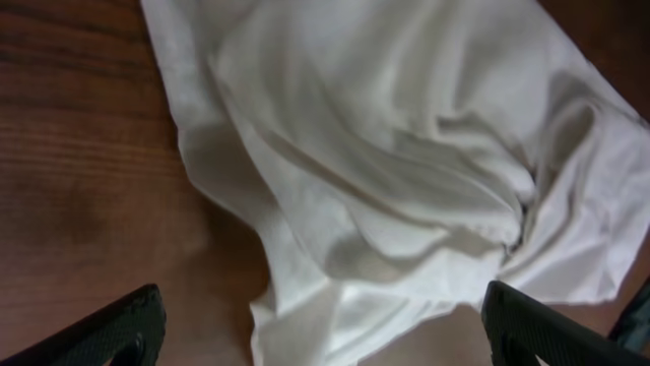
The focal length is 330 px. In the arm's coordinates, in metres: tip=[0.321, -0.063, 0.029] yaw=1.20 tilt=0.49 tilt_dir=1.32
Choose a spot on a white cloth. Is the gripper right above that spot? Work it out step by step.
White cloth: at (409, 132)
Where the gripper would land: (285, 248)
Offset right in the picture ≈ 0.052 m
Offset up in the picture ≈ 0.037 m
Picture right, in the arm's axes = (cos(yaw), sin(yaw)) = (cos(1.20), sin(1.20)) = (0.362, 0.932)
Picture up, in the arm's axes = (-sin(yaw), cos(yaw)) = (-0.932, 0.362)
Move = offset right · picture right + offset up · picture up = 0.052 · (0.362, 0.932) + 0.037 · (-0.932, 0.362) = (-0.016, 0.062) m
Goal = tip + move = (0.321, -0.063) + (-0.016, 0.062) = (0.305, -0.001) m
Length of the move = √((-0.016)² + 0.062²) = 0.064 m
Lined up (within 0.02 m)? 0.064 ≥ 0.02, so no
